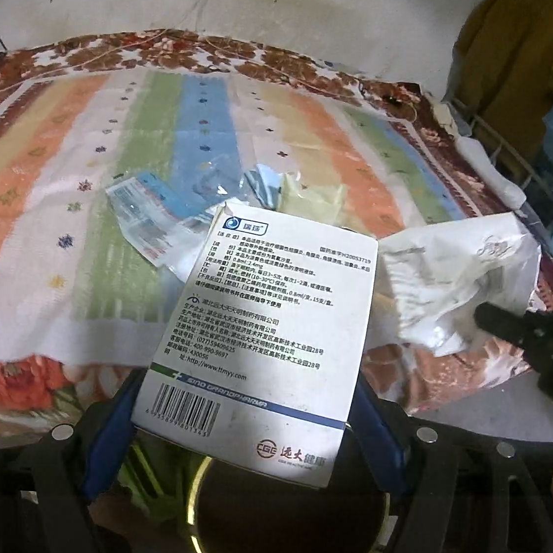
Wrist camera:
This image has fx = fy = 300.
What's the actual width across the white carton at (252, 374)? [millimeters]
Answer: roughly 69 mm
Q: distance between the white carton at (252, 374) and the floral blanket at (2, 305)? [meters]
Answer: roughly 0.316 m
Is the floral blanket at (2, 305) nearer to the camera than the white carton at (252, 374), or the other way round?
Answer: the white carton
